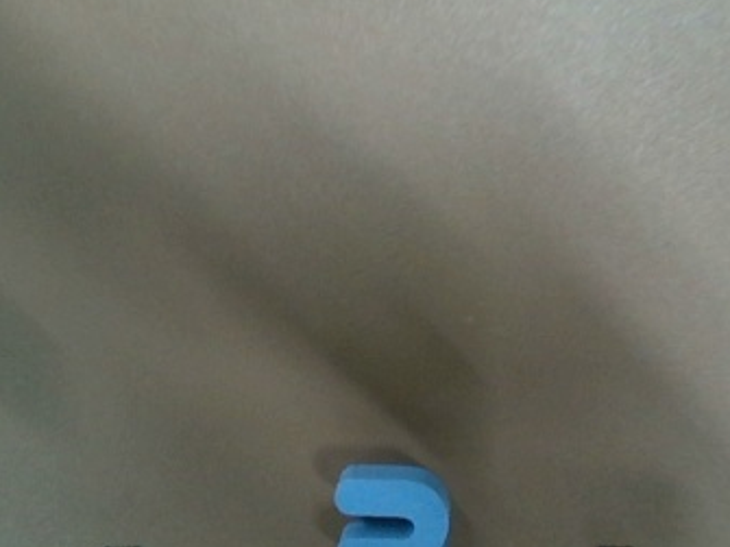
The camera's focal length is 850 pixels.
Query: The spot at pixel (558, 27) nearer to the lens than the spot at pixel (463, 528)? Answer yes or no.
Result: yes
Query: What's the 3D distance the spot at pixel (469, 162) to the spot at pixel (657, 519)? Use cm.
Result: approximately 8.7 centimeters
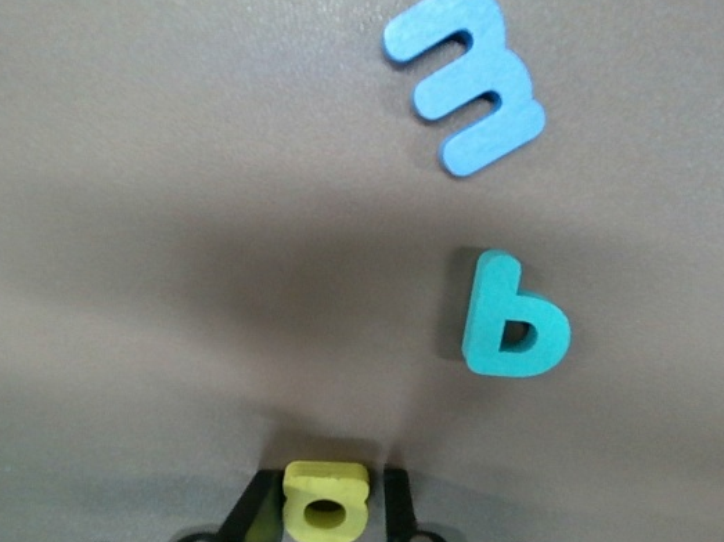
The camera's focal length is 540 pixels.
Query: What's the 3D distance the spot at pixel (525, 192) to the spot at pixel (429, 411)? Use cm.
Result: approximately 6.3 centimeters
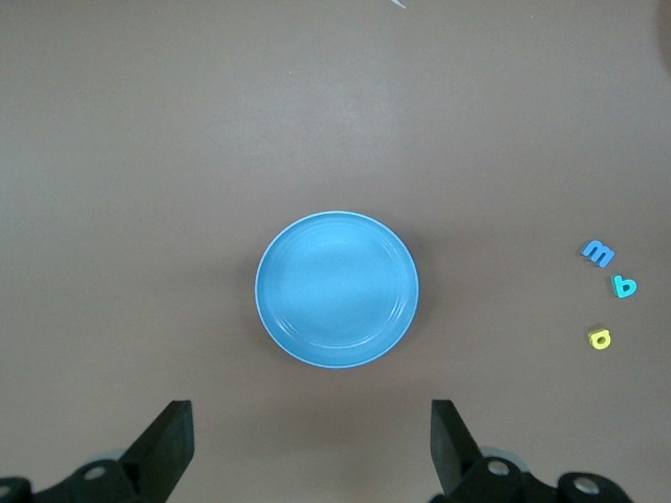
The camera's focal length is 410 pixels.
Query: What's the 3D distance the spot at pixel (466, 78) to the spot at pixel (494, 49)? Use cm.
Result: approximately 4.4 centimeters
